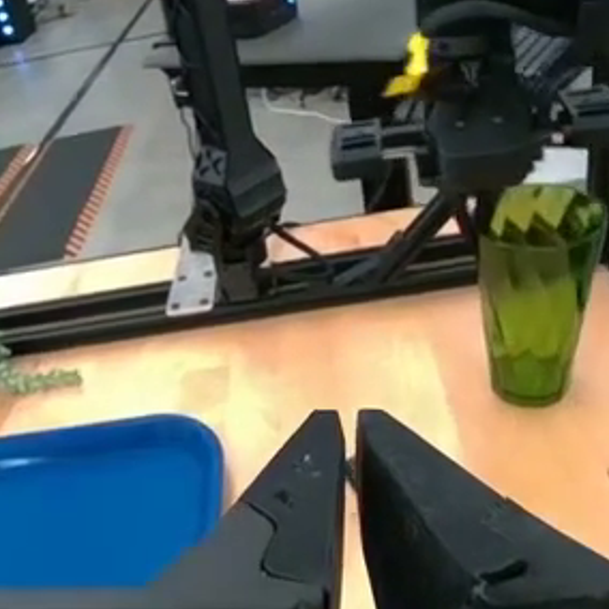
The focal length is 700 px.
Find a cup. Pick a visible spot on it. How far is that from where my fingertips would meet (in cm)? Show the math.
Where the fingertips would meet: pixel (353, 442), depth ~ 11.0 cm
Cup: pixel (539, 288), depth ~ 48.2 cm
Ahead = object depth - fingertip depth = 48.2 - 11.0 = 37.2 cm
Right of the fingertips ~ 16.3 cm
Down from the fingertips ~ -4.2 cm
Straight-line distance = sqrt(ahead**2 + right**2 + down**2) = sqrt(37.2**2 + 16.3**2 + (-4.2)**2) = 40.8 cm
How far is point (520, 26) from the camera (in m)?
0.395
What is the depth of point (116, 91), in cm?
430.8
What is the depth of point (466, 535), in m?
0.065
